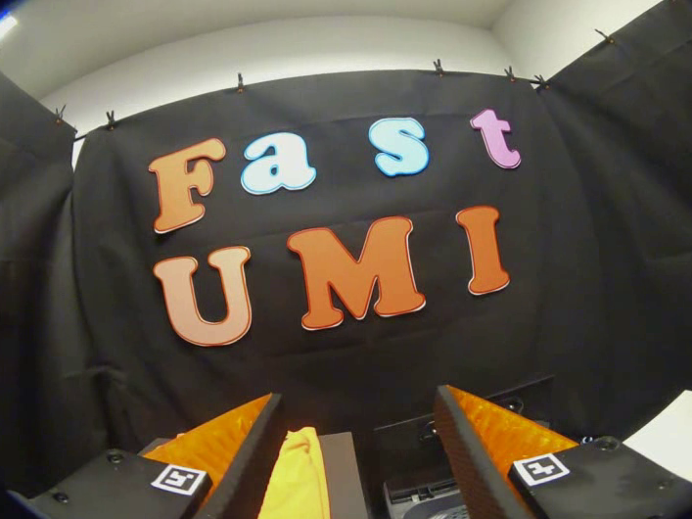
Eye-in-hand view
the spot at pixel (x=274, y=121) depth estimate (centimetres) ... 99.3
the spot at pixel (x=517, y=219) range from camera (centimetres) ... 99.4
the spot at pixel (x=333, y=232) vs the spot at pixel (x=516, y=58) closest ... spot at pixel (x=333, y=232)
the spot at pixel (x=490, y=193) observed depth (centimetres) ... 100.3
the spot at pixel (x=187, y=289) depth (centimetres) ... 88.3
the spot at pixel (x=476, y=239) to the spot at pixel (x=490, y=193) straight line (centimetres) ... 21.2
